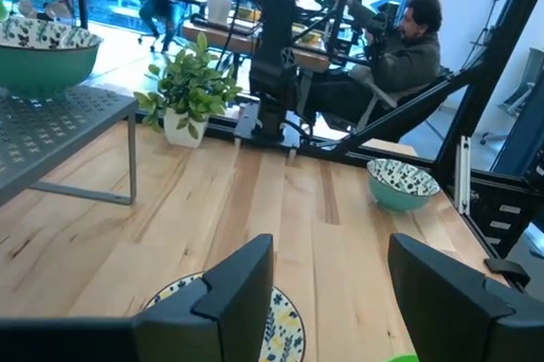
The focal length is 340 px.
**Lateral shift needed to align the end effector with the yellow patterned bowl at (282,354)?
a: left by 26 mm
b: right by 26 mm**
a: left by 26 mm

**So is the green bowl at (30,55) left of the fingers, or right of them?
a: right
b: left**
b: left

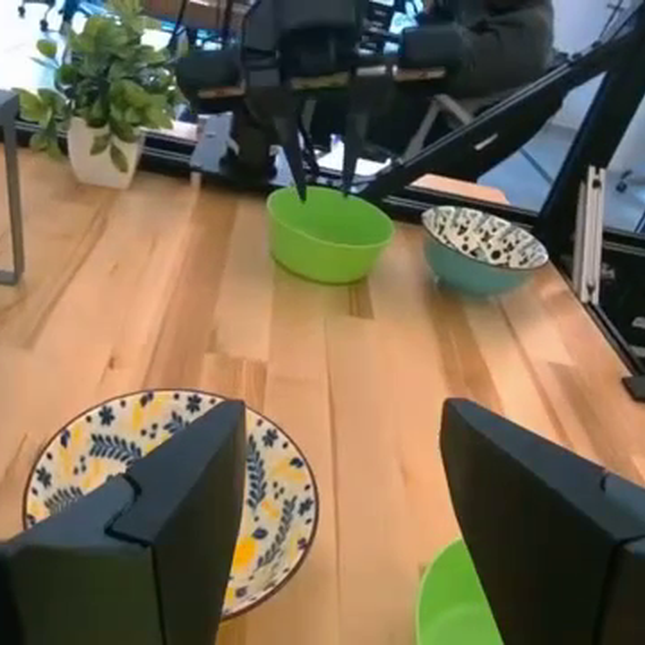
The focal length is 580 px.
**Lateral shift needed to align the end effector with the yellow patterned bowl at (129,423)?
a: right by 90 mm
b: left by 90 mm**
b: left by 90 mm

